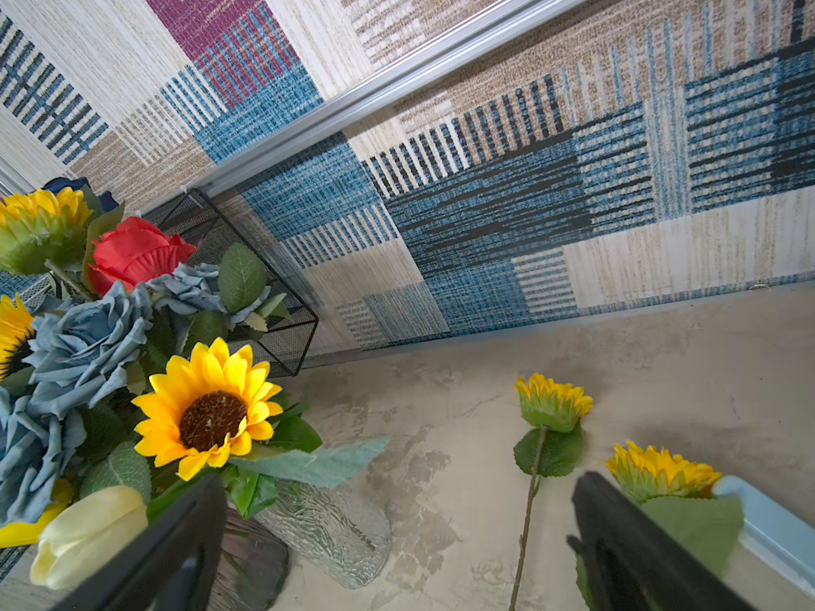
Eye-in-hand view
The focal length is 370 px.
* **fingertip-to-large yellow sunflower at pixel x=206, y=407 distance:** 0.171 metres
* **fingertip-to-sunflower stem at pixel x=533, y=487 distance:** 0.363 metres
